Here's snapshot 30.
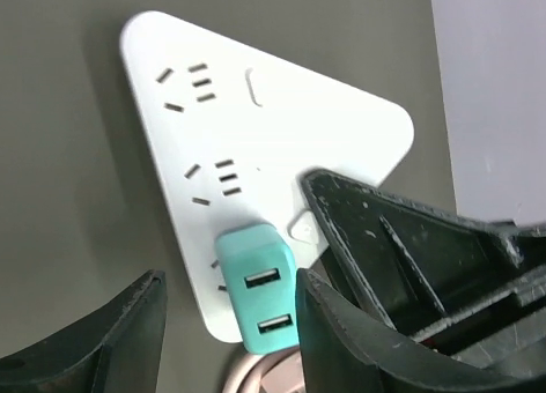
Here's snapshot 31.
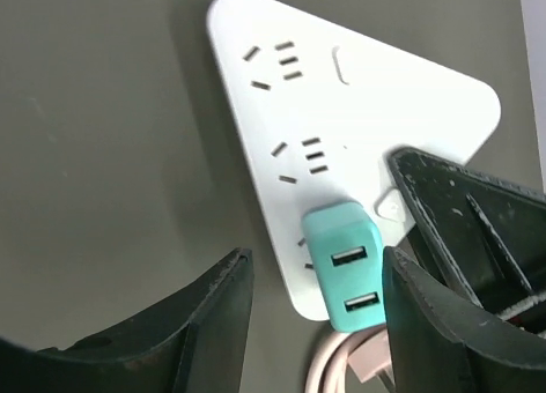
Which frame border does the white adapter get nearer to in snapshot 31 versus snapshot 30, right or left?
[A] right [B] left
A
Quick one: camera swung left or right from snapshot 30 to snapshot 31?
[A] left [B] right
A
